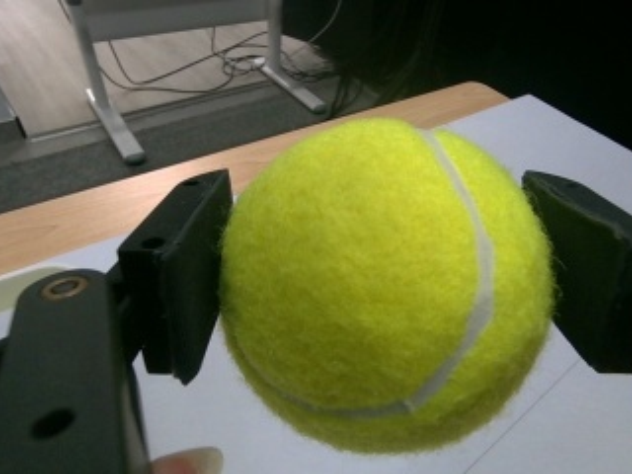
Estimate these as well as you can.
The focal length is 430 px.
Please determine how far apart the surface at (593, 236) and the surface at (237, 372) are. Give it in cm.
Roughly 25.8 cm.
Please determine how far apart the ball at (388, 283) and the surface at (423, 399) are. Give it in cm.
Roughly 2.2 cm.
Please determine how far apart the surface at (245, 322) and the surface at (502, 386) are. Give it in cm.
Roughly 5.0 cm.
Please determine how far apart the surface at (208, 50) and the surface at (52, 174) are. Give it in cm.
Roughly 117.7 cm.
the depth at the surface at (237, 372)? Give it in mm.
It's 296 mm away.
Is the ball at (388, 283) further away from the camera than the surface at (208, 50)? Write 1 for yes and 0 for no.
0
